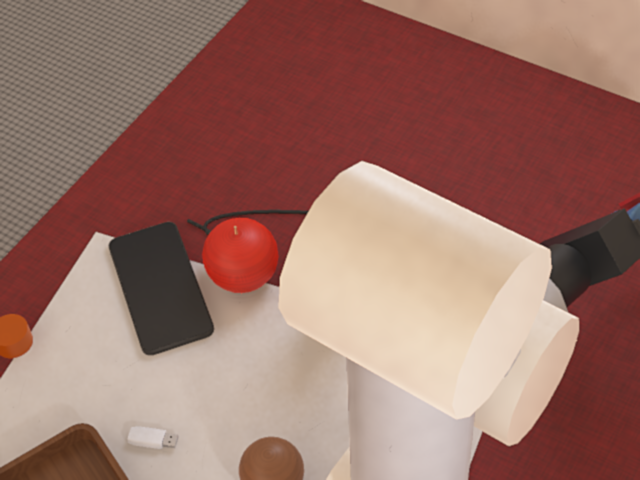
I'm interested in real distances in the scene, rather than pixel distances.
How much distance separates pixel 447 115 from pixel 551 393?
0.457 meters

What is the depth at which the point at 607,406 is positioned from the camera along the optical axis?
112.2 cm

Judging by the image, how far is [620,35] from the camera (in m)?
1.300

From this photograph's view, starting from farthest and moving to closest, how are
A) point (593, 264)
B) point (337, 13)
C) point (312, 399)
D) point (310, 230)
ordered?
point (337, 13)
point (312, 399)
point (593, 264)
point (310, 230)

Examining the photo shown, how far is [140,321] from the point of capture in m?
1.201

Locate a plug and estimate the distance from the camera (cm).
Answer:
[151, 438], 112.0 cm

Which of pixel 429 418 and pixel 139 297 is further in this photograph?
pixel 139 297

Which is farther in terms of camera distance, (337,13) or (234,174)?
(337,13)

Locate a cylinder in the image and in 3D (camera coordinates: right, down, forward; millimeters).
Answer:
(14, 336), at (-291, 92, 1182)

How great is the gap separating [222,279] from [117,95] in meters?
1.241

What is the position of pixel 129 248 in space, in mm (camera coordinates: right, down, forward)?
(-193, 9, 1258)

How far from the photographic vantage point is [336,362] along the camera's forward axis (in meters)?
1.168

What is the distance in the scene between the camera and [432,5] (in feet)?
4.667

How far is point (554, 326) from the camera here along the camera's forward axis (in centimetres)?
90.7

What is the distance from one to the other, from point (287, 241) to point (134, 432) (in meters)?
0.259

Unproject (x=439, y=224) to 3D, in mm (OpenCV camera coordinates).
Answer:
(66, -9, 687)

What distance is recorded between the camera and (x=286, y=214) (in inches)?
50.56

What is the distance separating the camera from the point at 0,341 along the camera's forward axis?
1179mm

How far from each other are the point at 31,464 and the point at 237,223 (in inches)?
11.54
